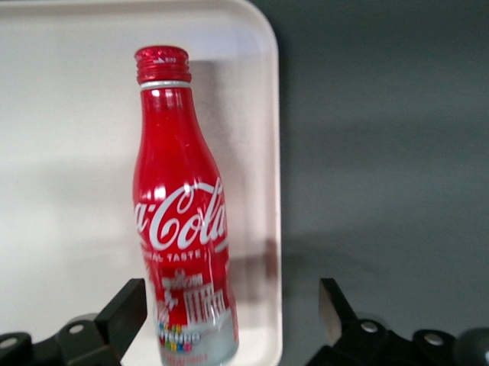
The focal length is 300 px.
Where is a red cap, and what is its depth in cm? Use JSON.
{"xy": [160, 62], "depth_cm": 14.7}
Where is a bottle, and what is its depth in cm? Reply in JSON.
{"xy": [177, 192], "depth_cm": 15.2}
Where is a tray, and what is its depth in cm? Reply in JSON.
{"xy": [70, 110], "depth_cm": 19.2}
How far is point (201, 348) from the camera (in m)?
0.171
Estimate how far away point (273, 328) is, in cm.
22.0
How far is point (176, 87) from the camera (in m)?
0.152
